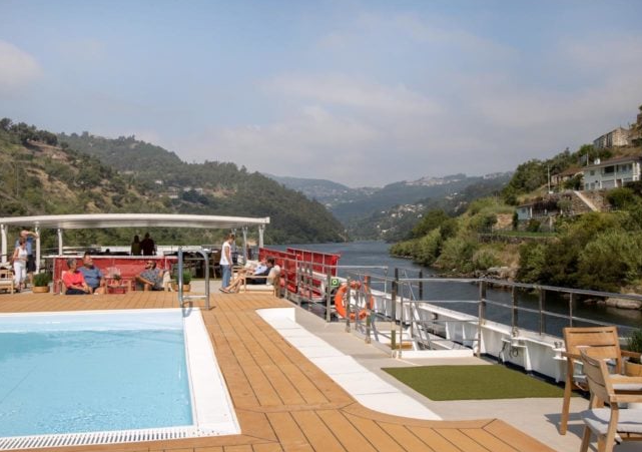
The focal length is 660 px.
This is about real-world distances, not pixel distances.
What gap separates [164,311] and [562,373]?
614cm

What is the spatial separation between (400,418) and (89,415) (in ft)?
8.47

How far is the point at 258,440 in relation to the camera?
3983 mm

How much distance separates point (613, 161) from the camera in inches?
2558

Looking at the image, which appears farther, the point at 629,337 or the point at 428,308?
the point at 428,308

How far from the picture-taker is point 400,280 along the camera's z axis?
7902 mm

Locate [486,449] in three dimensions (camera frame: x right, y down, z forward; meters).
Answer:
(0.97, 1.31, 3.87)

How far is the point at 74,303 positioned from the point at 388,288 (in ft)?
27.2

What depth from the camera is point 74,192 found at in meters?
63.9

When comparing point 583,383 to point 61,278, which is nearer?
point 583,383

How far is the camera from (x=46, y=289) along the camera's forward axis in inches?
540

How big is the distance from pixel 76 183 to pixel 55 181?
206 cm

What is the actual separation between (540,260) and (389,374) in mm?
39587

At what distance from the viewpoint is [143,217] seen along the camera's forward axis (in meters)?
16.8

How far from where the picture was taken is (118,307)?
1070cm

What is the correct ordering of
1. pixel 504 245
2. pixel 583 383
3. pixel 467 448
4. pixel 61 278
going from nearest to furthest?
pixel 467 448 < pixel 583 383 < pixel 61 278 < pixel 504 245

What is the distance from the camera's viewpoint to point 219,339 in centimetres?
773

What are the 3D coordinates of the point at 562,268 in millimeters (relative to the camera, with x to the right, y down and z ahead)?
(14630, 2552, 40099)

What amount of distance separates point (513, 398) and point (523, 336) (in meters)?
1.98

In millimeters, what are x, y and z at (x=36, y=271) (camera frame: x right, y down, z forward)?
(-7049, 1118, 16383)

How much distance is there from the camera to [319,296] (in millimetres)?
12255

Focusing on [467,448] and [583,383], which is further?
[583,383]

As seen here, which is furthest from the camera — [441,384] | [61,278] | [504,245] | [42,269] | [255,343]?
[504,245]
